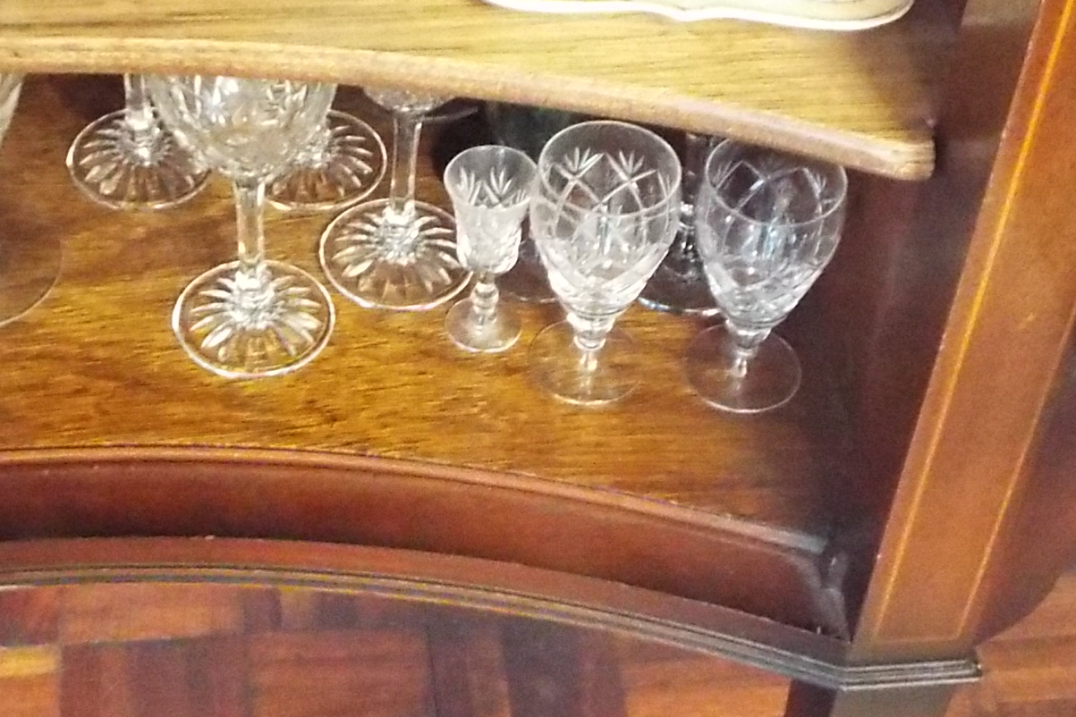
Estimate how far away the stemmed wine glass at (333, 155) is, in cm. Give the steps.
Edge pixels: (363, 120), (284, 214)
True size ≈ 5.0 cm
Size in pixels = √((363 - 284)² + (214 - 120)²) = 123 px
Focal length ≈ 2160 px
Distance from the camera = focal length × true size / size in pixels = 2160 × 5.0 / 123 = 87.8 cm
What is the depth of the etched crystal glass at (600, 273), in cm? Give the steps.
Edge pixels: (604, 121), (604, 404)
True size ≈ 10.7 cm
Size in pixels = 404 - 121 = 283 px
Distance from the camera = focal length × true size / size in pixels = 2160 × 10.7 / 283 = 81.7 cm
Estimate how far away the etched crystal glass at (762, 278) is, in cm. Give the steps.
Edge pixels: (783, 152), (720, 409)
True size ≈ 10.0 cm
Size in pixels = √((783 - 720)² + (409 - 152)²) = 265 px
Distance from the camera = focal length × true size / size in pixels = 2160 × 10.0 / 265 = 81.5 cm
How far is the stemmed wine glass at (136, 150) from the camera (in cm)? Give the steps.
Edge pixels: (124, 78), (201, 188)
True size ≈ 5.5 cm
Size in pixels = √((201 - 124)² + (188 - 78)²) = 134 px
Distance from the camera = focal length × true size / size in pixels = 2160 × 5.5 / 134 = 88.7 cm
